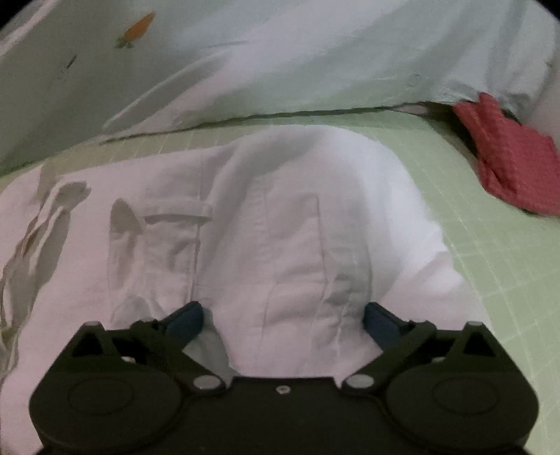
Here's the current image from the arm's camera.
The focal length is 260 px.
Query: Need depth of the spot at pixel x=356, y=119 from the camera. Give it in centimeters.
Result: 38.7 cm
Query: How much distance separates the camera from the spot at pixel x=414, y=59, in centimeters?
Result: 31.0 cm
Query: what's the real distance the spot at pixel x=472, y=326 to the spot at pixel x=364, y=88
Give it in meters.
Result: 0.395 m
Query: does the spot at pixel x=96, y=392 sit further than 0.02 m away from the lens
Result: yes
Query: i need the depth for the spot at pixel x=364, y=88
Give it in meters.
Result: 0.351 m
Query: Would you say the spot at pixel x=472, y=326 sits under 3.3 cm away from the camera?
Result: no
